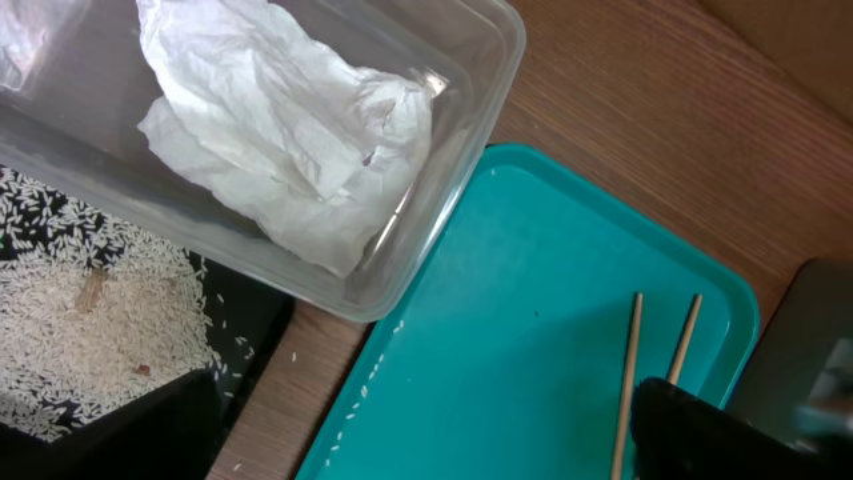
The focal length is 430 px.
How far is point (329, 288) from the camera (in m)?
0.285
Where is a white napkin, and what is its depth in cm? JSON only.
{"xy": [288, 128], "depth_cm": 24.9}
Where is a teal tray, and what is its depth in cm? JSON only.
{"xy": [487, 371], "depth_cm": 34.4}
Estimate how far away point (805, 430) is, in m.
0.335
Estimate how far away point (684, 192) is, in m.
0.376
